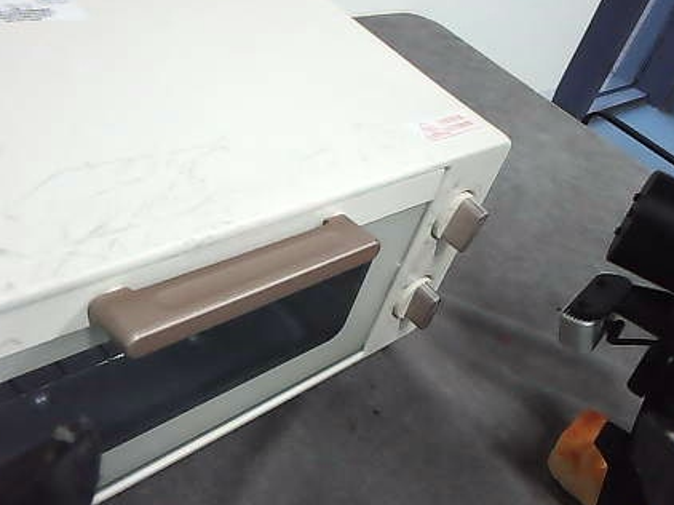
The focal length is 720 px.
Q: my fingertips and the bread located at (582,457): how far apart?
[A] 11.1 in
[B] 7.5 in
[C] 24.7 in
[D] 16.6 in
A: D
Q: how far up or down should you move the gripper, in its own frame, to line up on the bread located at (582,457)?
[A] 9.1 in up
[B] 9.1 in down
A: B
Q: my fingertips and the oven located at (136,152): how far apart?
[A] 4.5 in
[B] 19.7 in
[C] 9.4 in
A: C
